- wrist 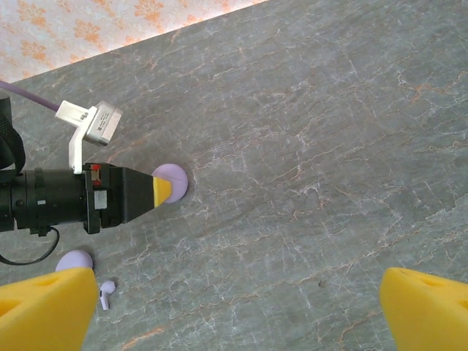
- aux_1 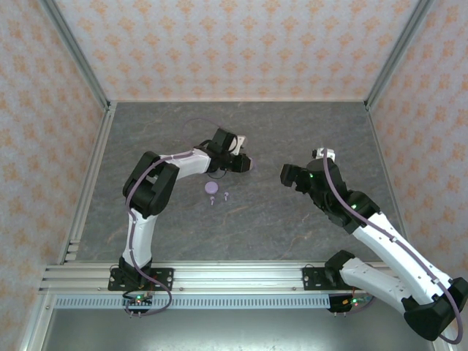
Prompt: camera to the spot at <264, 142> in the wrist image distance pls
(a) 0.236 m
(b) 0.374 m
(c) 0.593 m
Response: b

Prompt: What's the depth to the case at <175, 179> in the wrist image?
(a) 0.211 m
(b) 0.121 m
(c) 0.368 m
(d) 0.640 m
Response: c

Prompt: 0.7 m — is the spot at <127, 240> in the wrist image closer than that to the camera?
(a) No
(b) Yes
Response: b

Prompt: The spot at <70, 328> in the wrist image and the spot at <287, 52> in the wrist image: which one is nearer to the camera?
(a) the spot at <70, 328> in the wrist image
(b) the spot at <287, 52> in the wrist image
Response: a

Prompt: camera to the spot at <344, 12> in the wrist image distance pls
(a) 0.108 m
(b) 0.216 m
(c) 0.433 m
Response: c

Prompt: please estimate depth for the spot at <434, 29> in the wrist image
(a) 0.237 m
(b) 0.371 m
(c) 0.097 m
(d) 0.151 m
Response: b

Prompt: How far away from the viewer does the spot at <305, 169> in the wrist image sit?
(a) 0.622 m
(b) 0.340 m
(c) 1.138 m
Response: b

